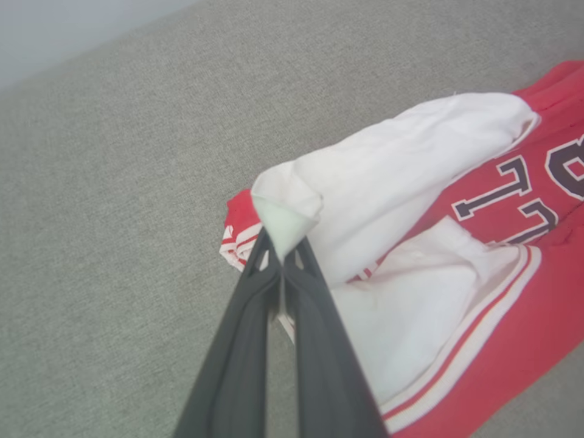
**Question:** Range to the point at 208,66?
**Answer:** About 0.265 meters

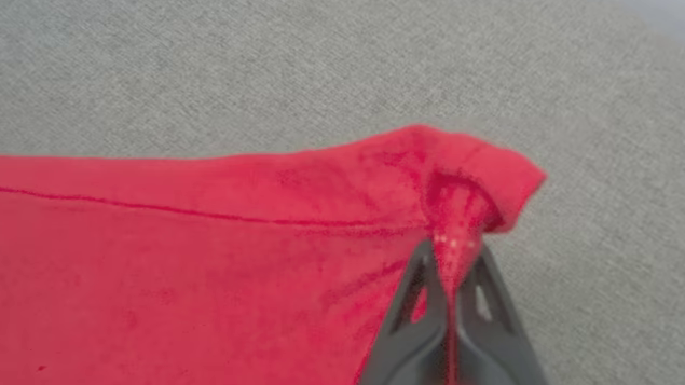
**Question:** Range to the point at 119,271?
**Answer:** About 0.190 meters

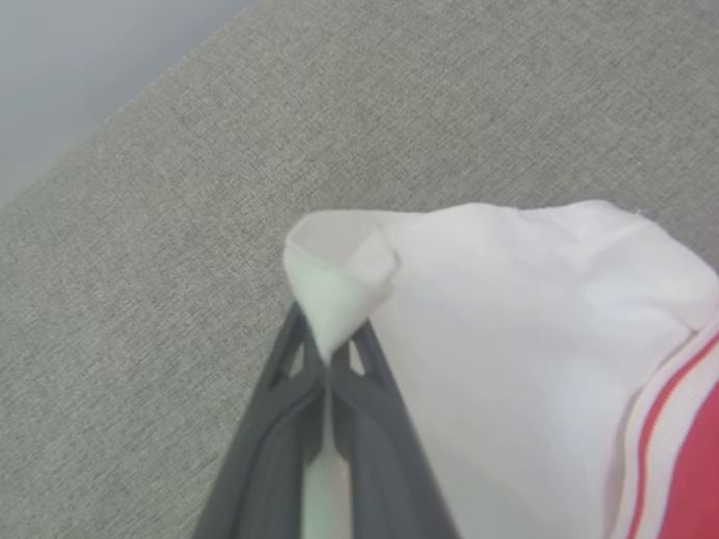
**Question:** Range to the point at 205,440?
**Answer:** About 0.164 meters

